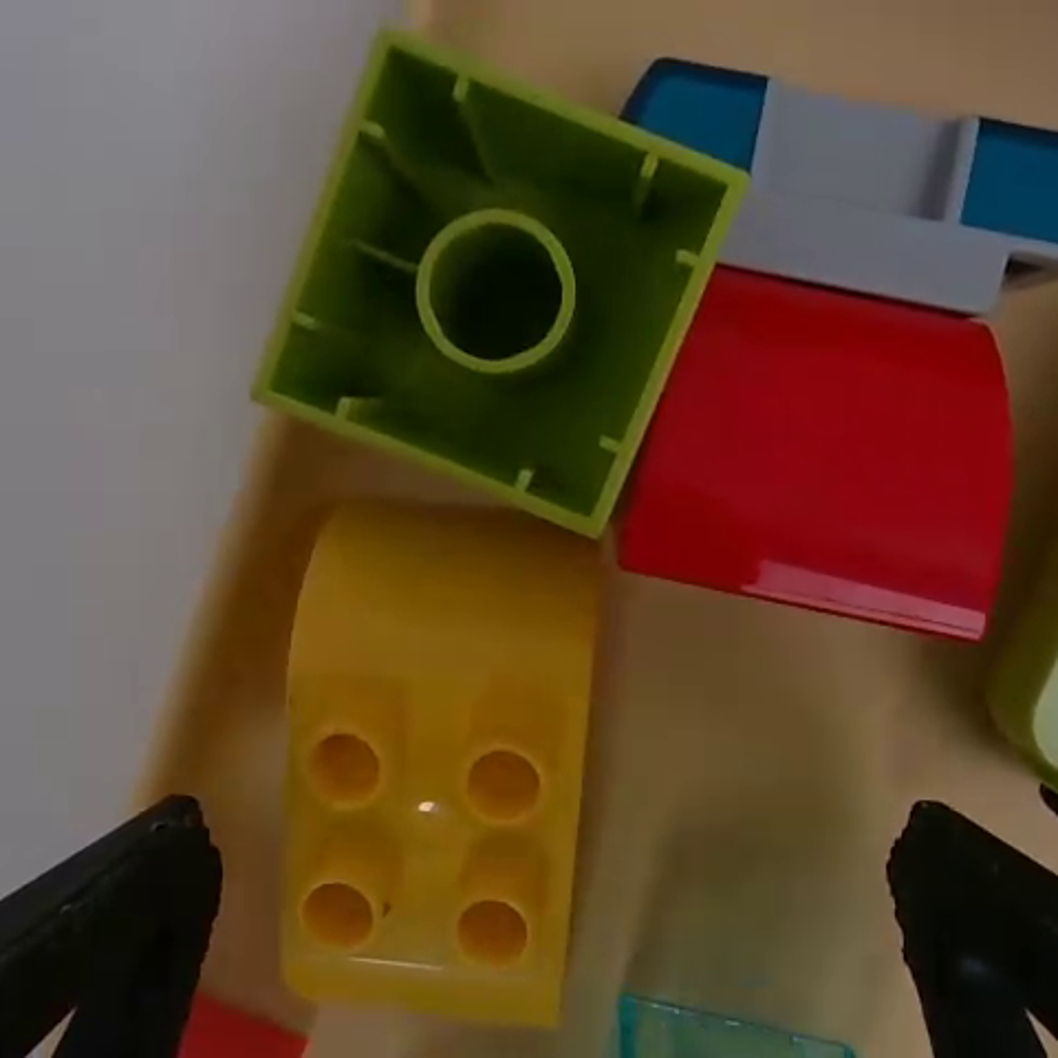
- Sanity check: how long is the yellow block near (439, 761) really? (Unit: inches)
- Roughly 2.2in.
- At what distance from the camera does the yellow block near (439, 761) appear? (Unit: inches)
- Roughly 3.6in.
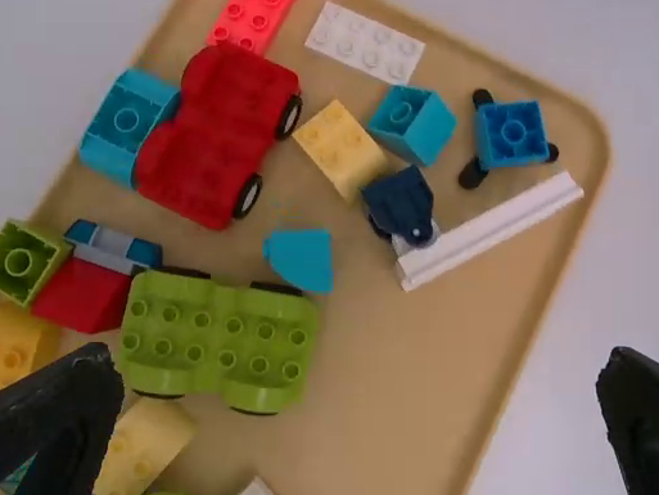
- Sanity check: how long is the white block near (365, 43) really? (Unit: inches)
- Roughly 2.6in.
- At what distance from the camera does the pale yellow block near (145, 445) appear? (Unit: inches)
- Roughly 9.5in.
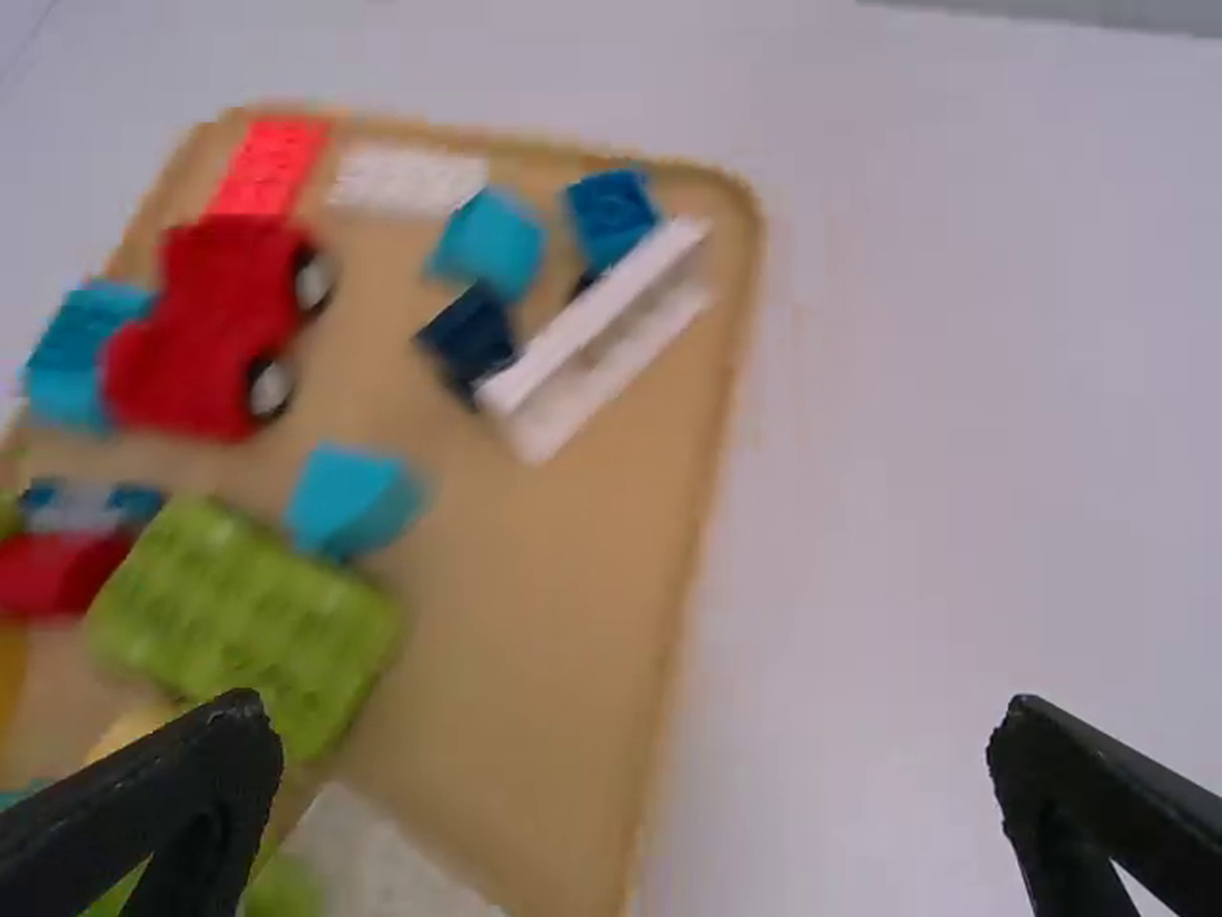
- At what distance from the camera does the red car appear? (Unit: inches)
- Roughly 11.0in.
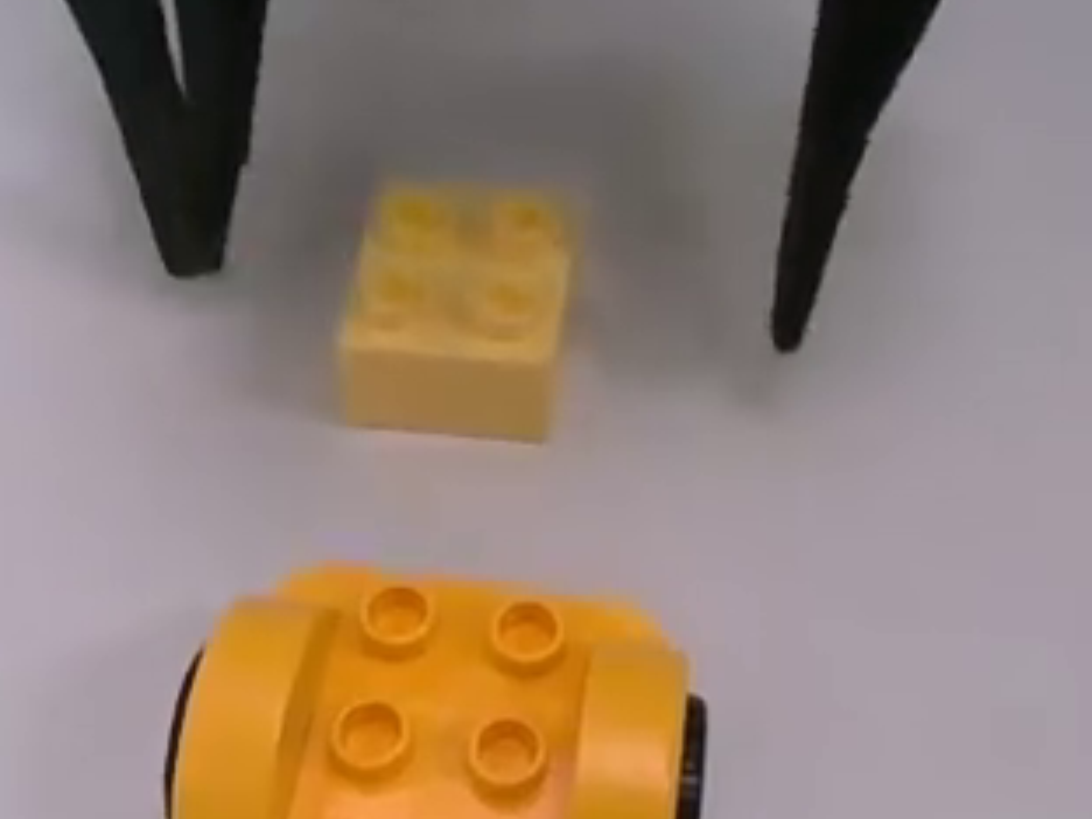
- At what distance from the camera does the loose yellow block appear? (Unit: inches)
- Roughly 7.9in.
